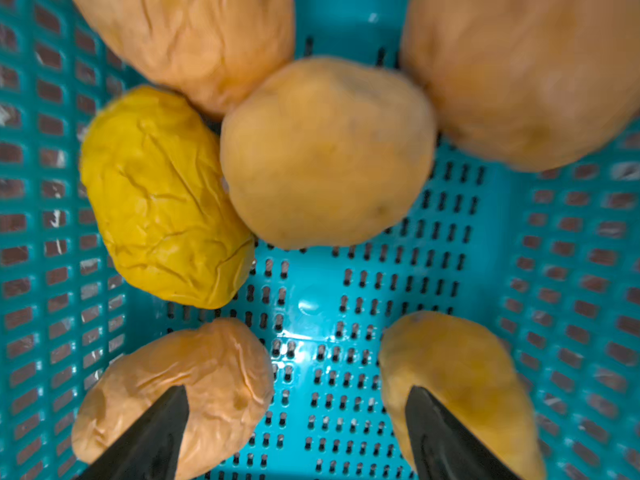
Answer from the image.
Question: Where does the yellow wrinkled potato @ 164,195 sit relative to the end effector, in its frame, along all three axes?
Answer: 0.046 m left, then 0.059 m up, then 0.029 m forward.

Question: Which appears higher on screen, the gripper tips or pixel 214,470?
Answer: The gripper tips.

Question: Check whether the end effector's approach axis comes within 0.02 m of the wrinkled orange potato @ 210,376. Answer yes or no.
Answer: No.

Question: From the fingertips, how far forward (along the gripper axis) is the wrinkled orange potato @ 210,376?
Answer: 0.019 m.

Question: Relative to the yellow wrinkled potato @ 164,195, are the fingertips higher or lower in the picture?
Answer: Lower.

